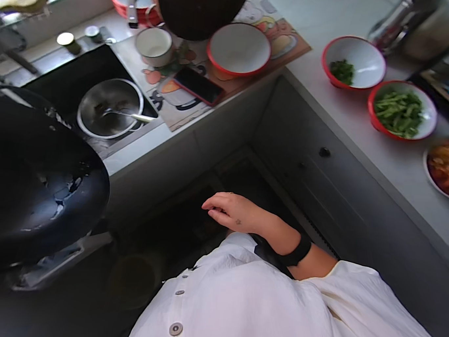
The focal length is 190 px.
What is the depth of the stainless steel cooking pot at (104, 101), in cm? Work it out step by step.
Edge pixels: (77, 108), (143, 108)
True span ≈ 26.8 cm
Span in the image = 143 - 77 = 66 px
Distance from the camera = focal length × true span / span in the image = 190 × 26.8 / 66 = 77.2 cm
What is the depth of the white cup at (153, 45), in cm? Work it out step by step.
Edge pixels: (154, 27), (154, 67)
True span ≈ 13.2 cm
Span in the image = 67 - 27 = 40 px
Distance from the camera = focal length × true span / span in the image = 190 × 13.2 / 40 = 62.7 cm
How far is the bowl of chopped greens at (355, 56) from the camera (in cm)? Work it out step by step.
Edge pixels: (321, 62), (385, 62)
True span ≈ 21.1 cm
Span in the image = 385 - 321 = 64 px
Distance from the camera = focal length × true span / span in the image = 190 × 21.1 / 64 = 62.6 cm
